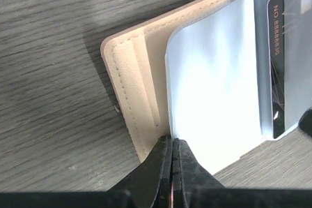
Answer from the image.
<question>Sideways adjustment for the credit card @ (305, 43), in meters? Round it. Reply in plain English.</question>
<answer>To line the gripper up with the credit card @ (305, 43), it needs to move 0.07 m right.</answer>
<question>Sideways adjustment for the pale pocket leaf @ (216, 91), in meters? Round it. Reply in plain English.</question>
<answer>To line the gripper up with the pale pocket leaf @ (216, 91), it needs to move 0.02 m right.</answer>
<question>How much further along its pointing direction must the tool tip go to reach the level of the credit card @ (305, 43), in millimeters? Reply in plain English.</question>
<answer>The remaining forward travel before the fingers are even with the credit card @ (305, 43) is 48 mm.</answer>
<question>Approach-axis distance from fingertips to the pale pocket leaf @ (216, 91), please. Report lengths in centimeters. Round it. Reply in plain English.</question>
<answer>The axial distance from the jaws to the pale pocket leaf @ (216, 91) is 2 cm.</answer>
